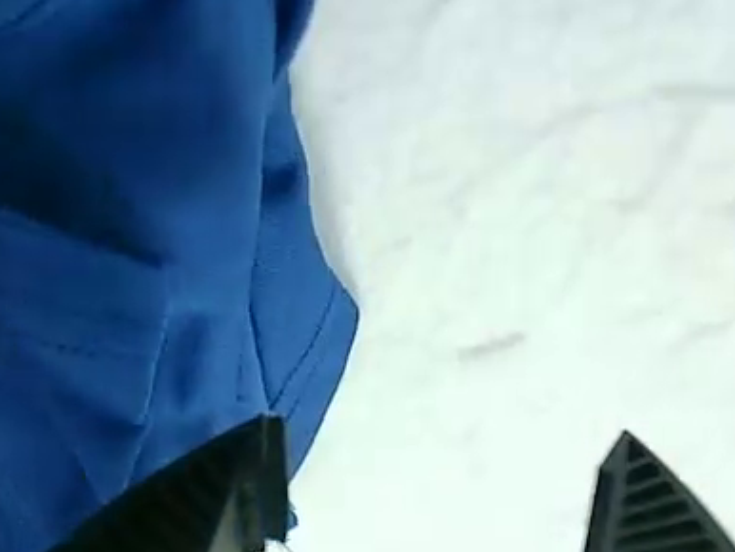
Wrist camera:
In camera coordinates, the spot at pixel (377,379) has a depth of 8.6 in.
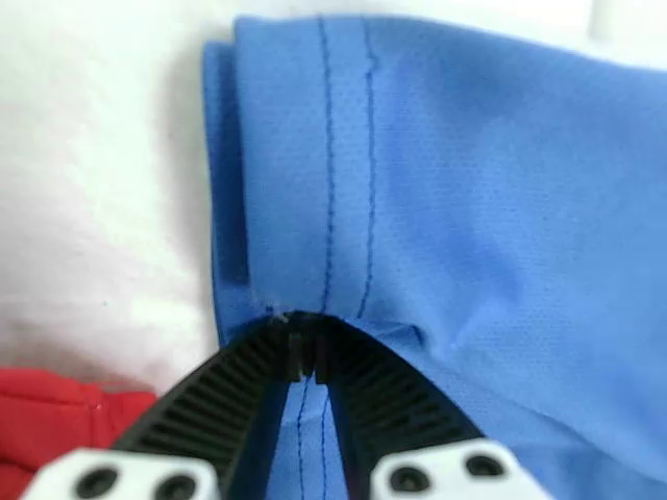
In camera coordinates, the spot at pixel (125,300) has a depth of 5.1 in.
